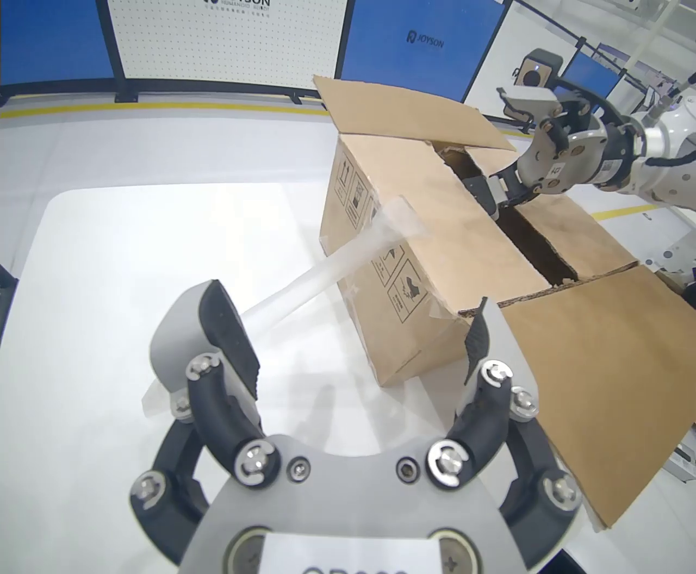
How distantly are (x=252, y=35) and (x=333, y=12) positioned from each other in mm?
578

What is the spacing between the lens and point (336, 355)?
0.301 m

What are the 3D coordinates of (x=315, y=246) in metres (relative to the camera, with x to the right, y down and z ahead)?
(-0.058, -0.062, 0.396)

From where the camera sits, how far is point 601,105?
212mm

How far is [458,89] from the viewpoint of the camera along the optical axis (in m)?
2.481

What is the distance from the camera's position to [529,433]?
7.5cm

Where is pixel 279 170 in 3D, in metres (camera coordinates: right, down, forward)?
(-0.424, -0.665, 1.463)

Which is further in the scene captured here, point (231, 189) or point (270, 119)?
point (270, 119)

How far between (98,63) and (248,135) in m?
0.998

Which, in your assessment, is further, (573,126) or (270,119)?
(270,119)

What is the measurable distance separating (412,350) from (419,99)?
37.3 centimetres

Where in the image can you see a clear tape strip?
[327,266]

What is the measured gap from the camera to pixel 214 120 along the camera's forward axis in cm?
161.7

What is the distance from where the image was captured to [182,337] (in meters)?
0.077

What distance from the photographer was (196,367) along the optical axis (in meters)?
0.074

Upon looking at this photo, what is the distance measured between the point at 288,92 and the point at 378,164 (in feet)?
7.377

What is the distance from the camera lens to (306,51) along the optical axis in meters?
1.784
